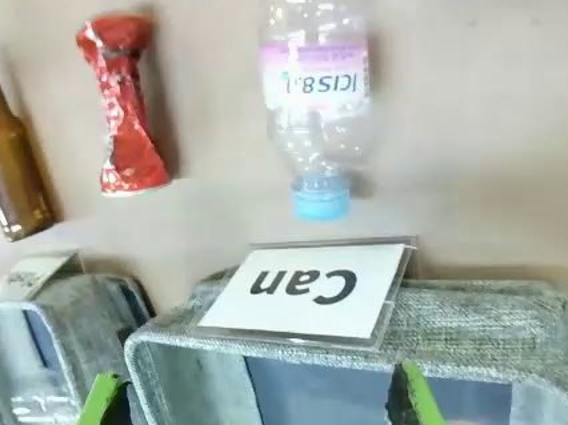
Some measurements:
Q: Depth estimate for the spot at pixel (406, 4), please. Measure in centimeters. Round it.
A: Depth: 24 centimeters.
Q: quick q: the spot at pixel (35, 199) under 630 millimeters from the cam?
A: Yes.
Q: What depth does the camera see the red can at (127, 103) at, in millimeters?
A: Roughly 308 millimeters.
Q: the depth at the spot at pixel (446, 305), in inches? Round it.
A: It's 9 inches away.
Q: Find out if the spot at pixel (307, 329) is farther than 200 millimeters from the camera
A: Yes.
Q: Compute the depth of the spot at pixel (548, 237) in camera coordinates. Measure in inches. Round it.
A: 9 inches, roughly.
